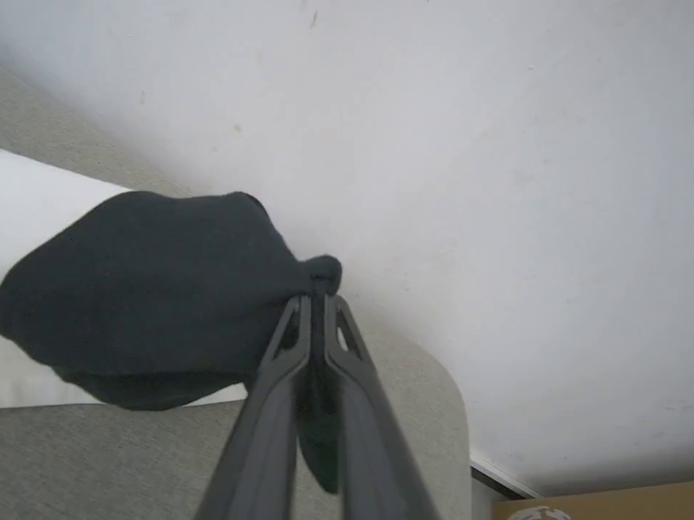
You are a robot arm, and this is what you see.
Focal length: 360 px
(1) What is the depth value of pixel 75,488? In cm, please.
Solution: About 19.4 centimeters.
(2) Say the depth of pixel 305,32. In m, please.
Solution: Looks like 0.337 meters.
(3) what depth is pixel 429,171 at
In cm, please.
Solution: About 39.4 centimeters from the camera.
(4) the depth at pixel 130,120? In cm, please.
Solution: Around 44.1 centimeters.
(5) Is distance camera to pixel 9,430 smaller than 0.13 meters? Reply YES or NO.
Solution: NO
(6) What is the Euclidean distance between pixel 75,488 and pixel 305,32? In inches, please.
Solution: Somewhere around 15.7 inches.
